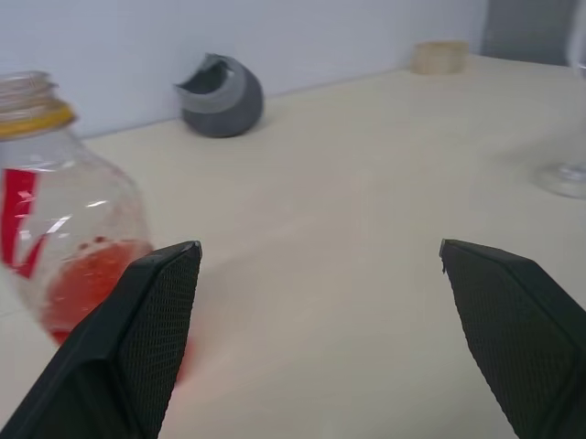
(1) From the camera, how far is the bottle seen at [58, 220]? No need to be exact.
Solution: Around 5 in.
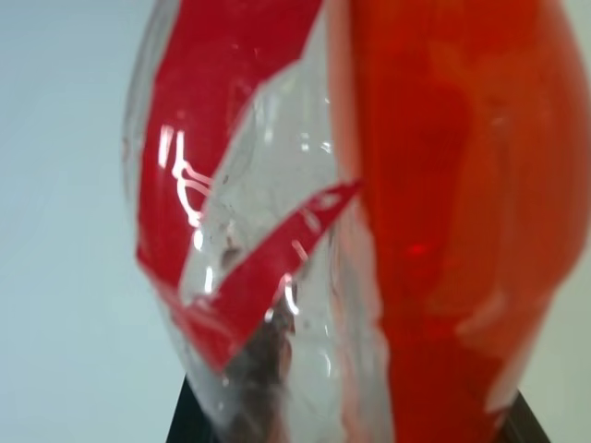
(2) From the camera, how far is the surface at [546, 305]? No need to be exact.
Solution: Around 9 in.
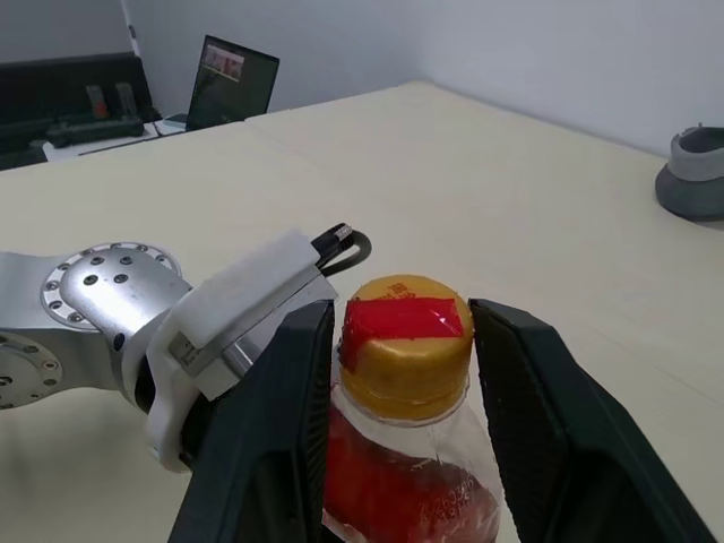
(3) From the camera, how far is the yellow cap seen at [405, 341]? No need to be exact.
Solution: Around 3 in.
